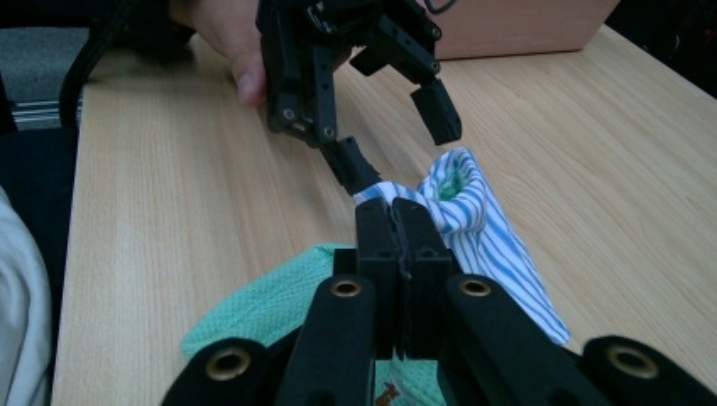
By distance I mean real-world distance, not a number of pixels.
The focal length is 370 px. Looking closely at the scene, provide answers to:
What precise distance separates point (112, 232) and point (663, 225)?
36.0 cm

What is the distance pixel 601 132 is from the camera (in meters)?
0.33

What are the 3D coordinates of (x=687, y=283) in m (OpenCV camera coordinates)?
(0.211, 0.052, 0.234)

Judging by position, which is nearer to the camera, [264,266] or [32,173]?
[264,266]

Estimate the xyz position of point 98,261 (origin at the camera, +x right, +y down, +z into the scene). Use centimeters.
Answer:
(-13.2, 3.0, 18.6)

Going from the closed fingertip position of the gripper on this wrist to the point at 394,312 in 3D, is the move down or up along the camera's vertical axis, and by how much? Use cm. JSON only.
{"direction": "down", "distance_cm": 1.7}

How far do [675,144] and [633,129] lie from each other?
0.04 metres

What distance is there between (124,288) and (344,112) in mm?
190

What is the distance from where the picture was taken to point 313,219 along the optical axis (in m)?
0.22

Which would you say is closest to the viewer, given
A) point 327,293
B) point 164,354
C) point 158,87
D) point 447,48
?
point 327,293

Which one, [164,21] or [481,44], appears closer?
[164,21]

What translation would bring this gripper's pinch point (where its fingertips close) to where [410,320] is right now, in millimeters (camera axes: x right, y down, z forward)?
(2, 18, -34)

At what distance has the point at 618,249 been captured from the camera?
9.61 inches

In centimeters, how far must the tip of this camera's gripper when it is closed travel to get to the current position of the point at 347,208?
12.0

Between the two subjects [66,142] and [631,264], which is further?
[66,142]

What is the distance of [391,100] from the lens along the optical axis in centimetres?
31.1

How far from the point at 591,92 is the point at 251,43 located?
0.34 meters

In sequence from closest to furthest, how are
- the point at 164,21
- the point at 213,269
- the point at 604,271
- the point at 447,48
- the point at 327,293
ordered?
the point at 327,293
the point at 213,269
the point at 604,271
the point at 164,21
the point at 447,48

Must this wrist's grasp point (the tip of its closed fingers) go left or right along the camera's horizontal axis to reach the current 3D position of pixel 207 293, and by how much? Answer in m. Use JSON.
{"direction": "left", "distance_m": 0.085}

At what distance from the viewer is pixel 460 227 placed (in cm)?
17.6

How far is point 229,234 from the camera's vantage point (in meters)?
0.21

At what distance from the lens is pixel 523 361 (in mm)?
53

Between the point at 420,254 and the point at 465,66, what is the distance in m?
0.33

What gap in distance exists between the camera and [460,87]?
1.113ft

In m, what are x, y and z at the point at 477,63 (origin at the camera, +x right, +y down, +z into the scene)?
(0.122, -0.141, 0.372)

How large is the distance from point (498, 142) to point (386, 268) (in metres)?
0.25

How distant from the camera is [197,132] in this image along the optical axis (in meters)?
0.25
